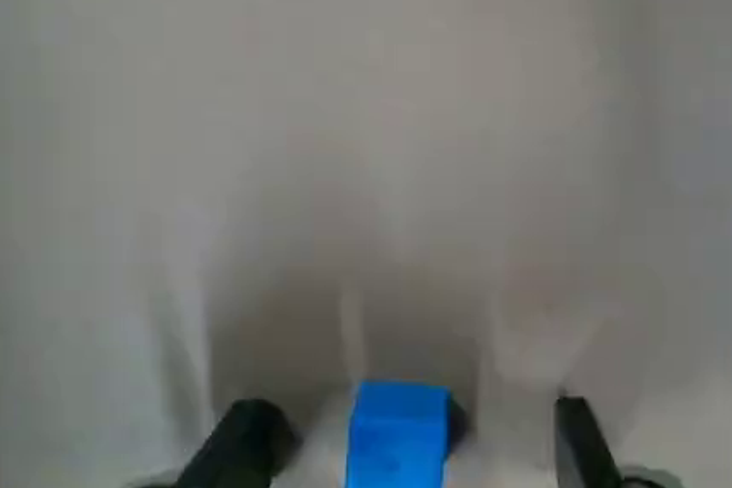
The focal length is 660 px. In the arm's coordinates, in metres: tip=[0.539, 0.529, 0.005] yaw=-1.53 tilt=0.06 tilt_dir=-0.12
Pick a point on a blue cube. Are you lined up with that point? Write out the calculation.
Blue cube: pixel (398, 449)
Spot straight below the gripper: (416, 415)
Gap right in the image ≈ -0.002 m
Gap up in the image ≈ 0.003 m
Image right, in the arm's axes = (cos(yaw), sin(yaw)) = (cos(-1.53), sin(-1.53)) = (0.041, -0.999)
Image up, in the arm's axes = (-sin(yaw), cos(yaw)) = (0.999, 0.041)
Move = gap right * image right + gap up * image up = -0.002 * (0.041, -0.999) + 0.003 * (0.999, 0.041) = (0.003, 0.002) m
New position = tip + move = (0.539, 0.529) + (0.003, 0.002) = (0.542, 0.531) m
Length of the move = sqrt(0.003^2 + 0.002^2) = 0.004 m
Lined up (within 0.02 m)? 0.004 < 0.02, so yes
